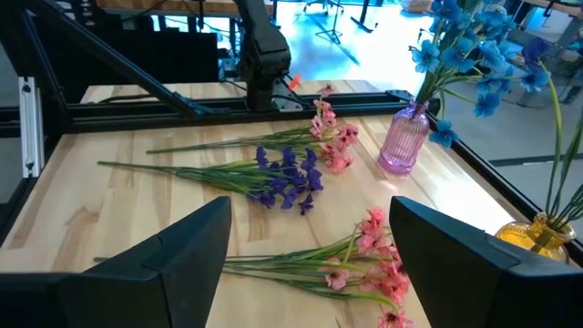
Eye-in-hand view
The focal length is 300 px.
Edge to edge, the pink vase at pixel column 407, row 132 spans 0.06 m.
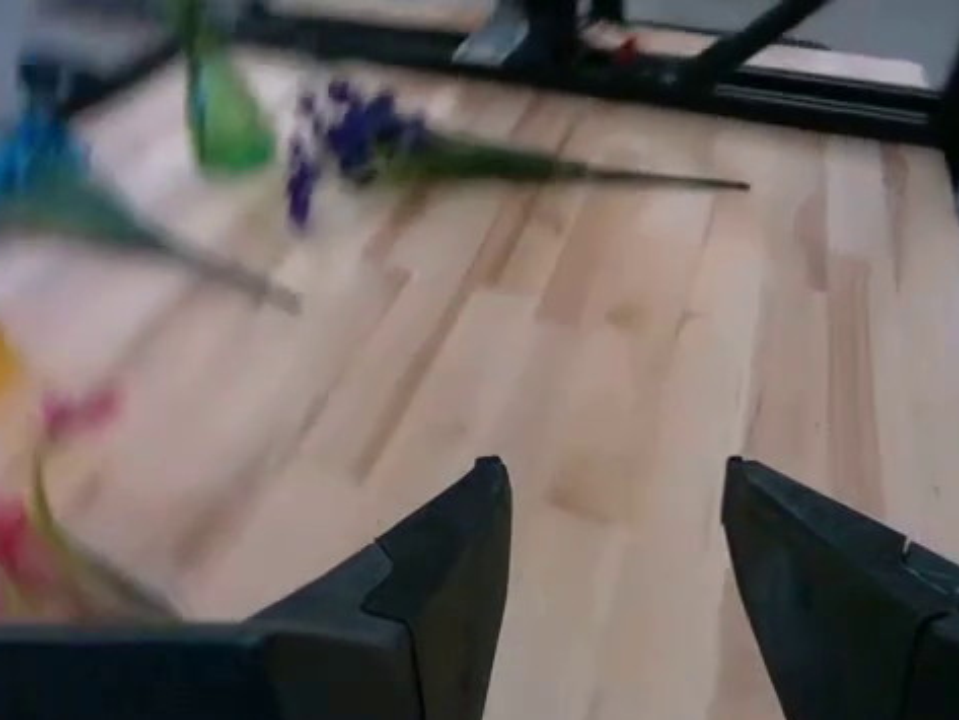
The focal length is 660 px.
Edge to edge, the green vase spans 0.05 m.
